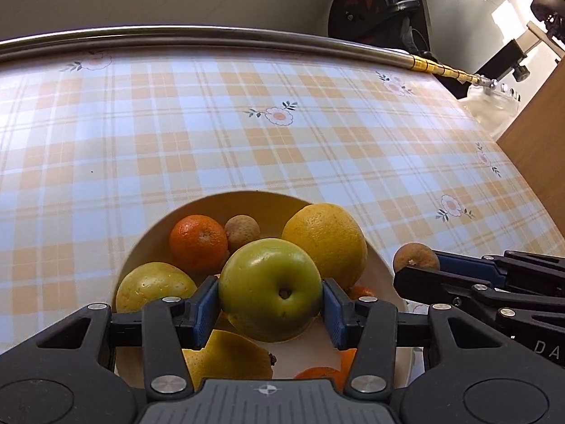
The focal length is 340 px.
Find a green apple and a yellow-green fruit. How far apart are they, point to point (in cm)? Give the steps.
Green apple: at (270, 289), depth ≈ 12.7 cm
Yellow-green fruit: at (152, 281), depth ≈ 16.7 cm
Gap across the image ≈ 6.2 cm
Depth gap = 16.7 - 12.7 = 4.0 cm
Straight-line distance = sqrt(gap across the image^2 + depth gap^2) = sqrt(6.2^2 + 4.0^2) = 7.4 cm
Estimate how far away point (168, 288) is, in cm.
16.7
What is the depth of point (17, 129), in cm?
25.1
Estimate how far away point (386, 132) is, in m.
0.395
